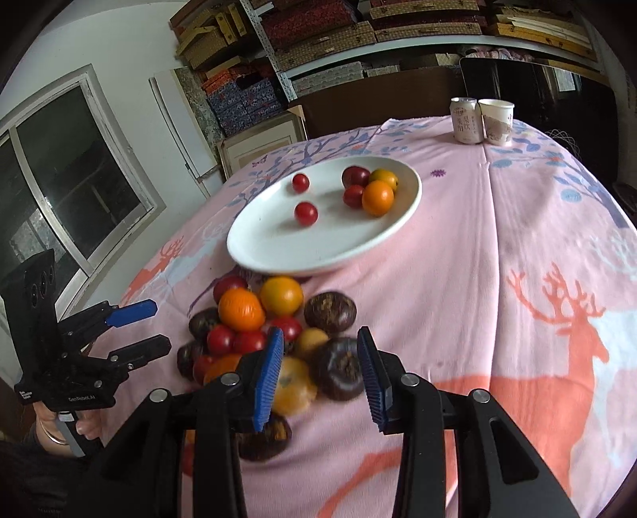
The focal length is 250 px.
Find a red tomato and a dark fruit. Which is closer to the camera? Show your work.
Red tomato: pixel (306, 212), depth ≈ 30.2 cm
Dark fruit: pixel (330, 312), depth ≈ 18.6 cm
Compare the depths: 18.6 < 30.2
Closer: dark fruit
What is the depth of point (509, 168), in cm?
26.1
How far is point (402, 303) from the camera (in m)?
0.192
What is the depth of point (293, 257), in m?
0.276
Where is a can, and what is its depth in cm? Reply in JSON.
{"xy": [465, 108], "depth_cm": 31.7}
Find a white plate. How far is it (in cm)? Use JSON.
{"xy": [266, 240], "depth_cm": 32.6}
